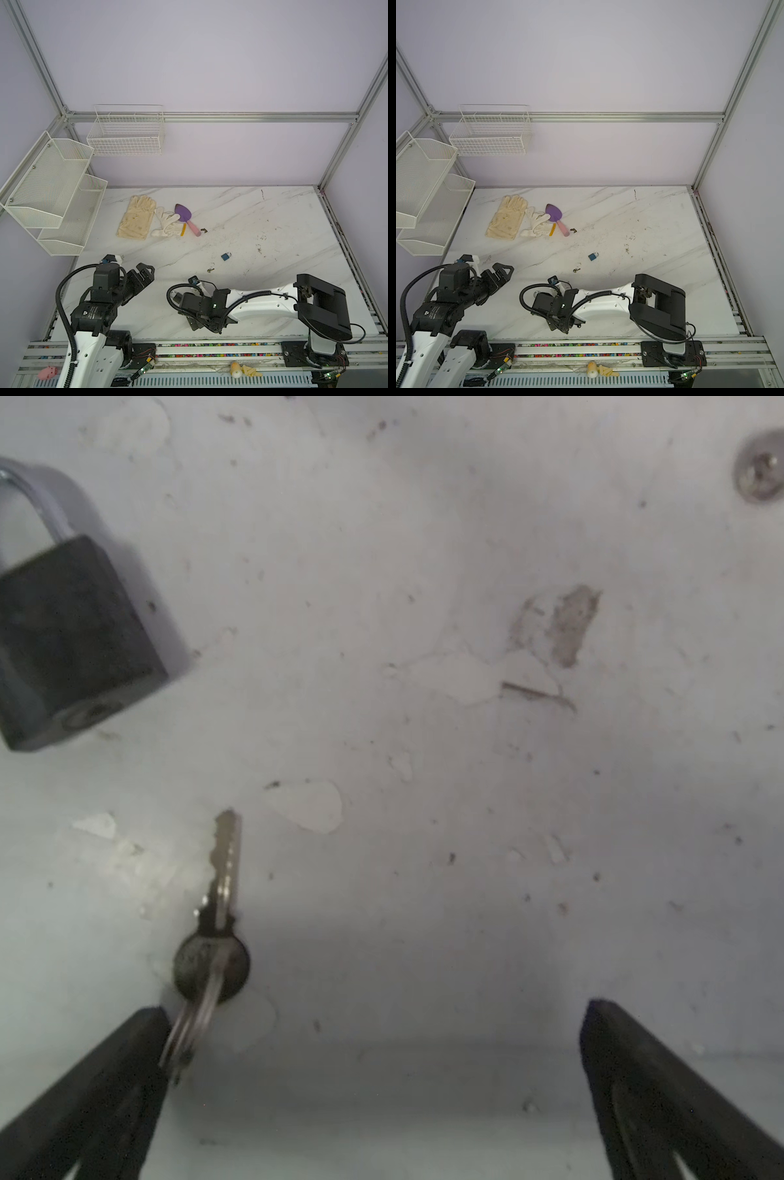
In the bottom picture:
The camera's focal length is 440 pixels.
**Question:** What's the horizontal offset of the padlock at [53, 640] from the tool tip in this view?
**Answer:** Left by 5.9 centimeters

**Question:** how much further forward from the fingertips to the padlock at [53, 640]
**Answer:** 2.4 centimeters

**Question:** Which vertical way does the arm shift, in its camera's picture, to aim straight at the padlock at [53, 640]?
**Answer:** Up

